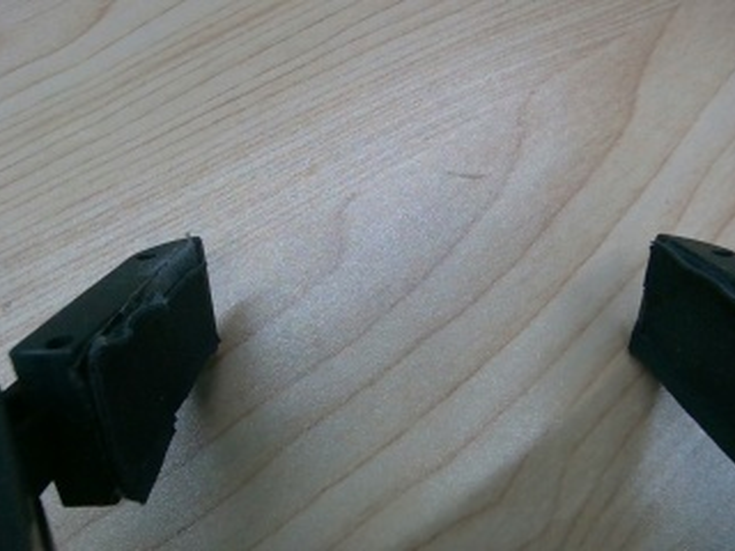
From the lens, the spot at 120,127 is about 12.5 centimeters away.
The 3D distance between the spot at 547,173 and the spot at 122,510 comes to 11.2 centimeters.
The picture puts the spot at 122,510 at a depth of 9.1 centimeters.
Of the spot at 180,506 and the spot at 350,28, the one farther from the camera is the spot at 350,28.
